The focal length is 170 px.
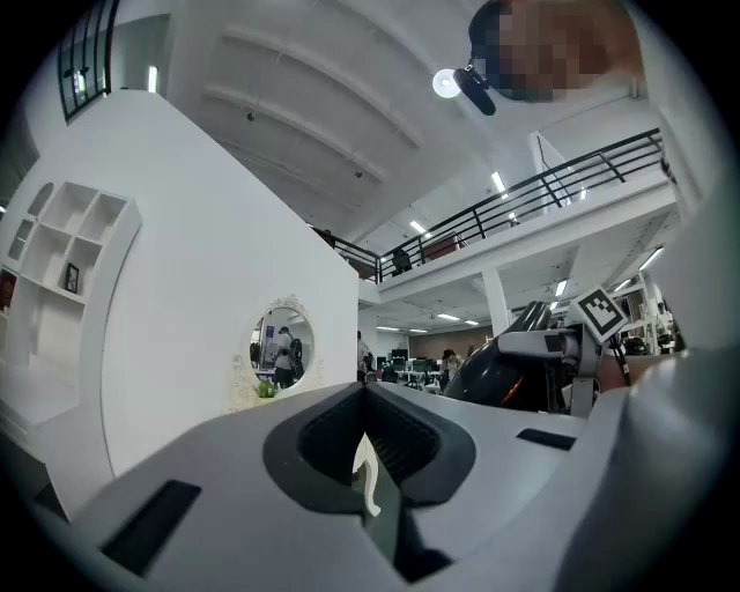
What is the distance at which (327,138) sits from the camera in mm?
3484

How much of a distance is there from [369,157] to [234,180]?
4.257 m

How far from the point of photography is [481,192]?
4.131 metres

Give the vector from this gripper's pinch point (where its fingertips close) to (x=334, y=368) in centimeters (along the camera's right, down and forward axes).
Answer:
(-26.7, 53.3, 122.1)

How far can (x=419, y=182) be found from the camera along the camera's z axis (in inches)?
167.27

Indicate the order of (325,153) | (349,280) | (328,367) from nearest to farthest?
(328,367) < (349,280) < (325,153)

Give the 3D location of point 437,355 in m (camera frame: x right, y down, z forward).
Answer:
(2.649, 2.256, 6.085)

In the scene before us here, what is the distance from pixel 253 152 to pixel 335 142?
2.369 m

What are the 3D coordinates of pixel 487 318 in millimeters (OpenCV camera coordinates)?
(4534, 869, 5784)

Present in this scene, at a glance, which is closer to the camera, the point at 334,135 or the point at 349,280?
the point at 349,280

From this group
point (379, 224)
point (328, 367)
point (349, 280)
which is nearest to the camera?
point (328, 367)

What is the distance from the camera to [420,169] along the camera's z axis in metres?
3.995

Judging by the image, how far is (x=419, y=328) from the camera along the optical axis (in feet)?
21.364

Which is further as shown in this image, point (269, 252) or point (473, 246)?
point (473, 246)

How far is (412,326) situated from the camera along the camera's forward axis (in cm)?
636.5

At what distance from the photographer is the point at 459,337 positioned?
6066 millimetres

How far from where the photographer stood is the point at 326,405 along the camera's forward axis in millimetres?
74

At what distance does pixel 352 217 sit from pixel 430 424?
20.469 feet

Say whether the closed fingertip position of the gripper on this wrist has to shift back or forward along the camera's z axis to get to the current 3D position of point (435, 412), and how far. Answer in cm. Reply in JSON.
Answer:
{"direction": "back", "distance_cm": 4.7}

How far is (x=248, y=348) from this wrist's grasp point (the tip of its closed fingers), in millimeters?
1151

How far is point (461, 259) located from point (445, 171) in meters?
3.014

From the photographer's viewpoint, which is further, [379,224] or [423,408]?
[379,224]

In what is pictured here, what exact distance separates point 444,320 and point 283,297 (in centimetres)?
589.5

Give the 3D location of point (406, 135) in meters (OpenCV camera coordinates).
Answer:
(0.992, -4.026, 3.417)

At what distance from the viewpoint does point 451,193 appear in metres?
4.366

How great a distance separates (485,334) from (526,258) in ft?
15.735

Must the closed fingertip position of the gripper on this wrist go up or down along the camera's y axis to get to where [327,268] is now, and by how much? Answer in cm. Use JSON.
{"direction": "up", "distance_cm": 29.8}
